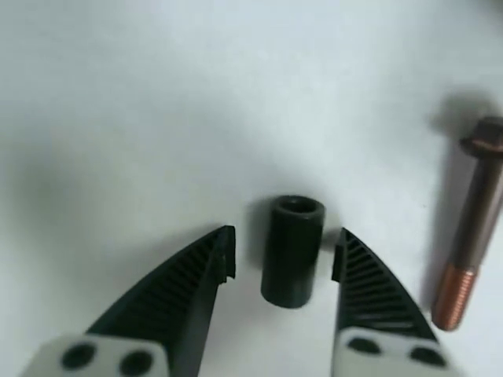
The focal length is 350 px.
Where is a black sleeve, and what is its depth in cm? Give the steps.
Pixel: (292, 250)
Opposite edges: (285, 307), (299, 196)
Size in pixels = √((299 − 285)² + (307 − 196)²) = 112 px
Actual size ≈ 4.0 cm
Distance = focal length × actual size ÷ size in pixels = 350 × 4.0 ÷ 112 = 12.5 cm
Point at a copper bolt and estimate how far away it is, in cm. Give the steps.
Pixel: (471, 260)
Opposite edges: (454, 329), (491, 117)
Size in pixels = √((491 − 454)² + (329 − 117)²) = 215 px
Actual size ≈ 7.8 cm
Distance = focal length × actual size ÷ size in pixels = 350 × 7.8 ÷ 215 = 12.7 cm
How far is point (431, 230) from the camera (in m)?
0.13
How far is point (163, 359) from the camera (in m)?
0.07
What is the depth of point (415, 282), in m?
0.14
